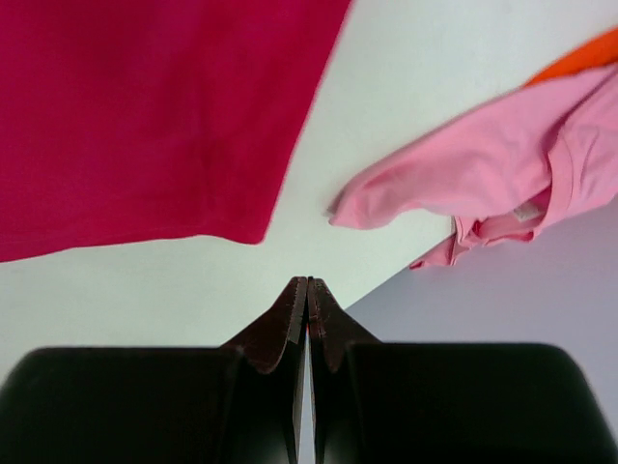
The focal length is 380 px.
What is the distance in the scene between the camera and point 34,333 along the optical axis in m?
0.261

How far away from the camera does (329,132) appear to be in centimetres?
25.3

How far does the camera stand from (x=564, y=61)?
309 millimetres

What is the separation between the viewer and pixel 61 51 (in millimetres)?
155

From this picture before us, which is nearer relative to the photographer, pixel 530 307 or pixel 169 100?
pixel 169 100

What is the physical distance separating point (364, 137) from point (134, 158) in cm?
15.2

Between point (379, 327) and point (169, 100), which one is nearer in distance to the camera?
point (169, 100)

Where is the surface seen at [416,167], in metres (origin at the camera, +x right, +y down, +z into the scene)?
(0.087, -0.049, 0.298)

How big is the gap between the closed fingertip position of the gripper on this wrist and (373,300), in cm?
39.2

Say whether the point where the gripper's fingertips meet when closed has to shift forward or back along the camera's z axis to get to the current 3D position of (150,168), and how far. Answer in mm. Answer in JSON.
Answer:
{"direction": "forward", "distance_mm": 63}

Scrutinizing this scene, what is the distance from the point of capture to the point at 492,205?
13.35 inches

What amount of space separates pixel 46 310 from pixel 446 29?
31.8 cm

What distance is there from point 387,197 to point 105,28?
20.8cm

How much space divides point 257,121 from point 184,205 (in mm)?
70

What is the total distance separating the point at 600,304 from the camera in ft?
1.366

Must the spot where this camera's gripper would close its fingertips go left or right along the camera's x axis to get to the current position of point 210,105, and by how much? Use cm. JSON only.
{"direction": "left", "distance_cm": 5.1}

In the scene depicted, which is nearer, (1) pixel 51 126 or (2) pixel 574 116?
(1) pixel 51 126

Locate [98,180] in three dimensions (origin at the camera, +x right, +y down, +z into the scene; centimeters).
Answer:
(-11.1, -2.7, 20.3)

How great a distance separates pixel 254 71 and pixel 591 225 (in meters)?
0.457

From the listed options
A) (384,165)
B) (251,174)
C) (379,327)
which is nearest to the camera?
(251,174)

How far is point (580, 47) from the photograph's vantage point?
30.7cm

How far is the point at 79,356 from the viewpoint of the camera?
3.4 cm

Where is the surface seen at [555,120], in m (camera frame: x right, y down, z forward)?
(0.228, -0.100, 0.343)

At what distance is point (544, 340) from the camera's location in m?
0.424

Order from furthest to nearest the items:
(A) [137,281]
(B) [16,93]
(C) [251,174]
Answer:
(A) [137,281], (C) [251,174], (B) [16,93]

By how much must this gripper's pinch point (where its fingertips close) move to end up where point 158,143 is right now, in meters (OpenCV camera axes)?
(-0.079, -0.068, 0.055)

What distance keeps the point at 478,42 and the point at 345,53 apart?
0.344 ft
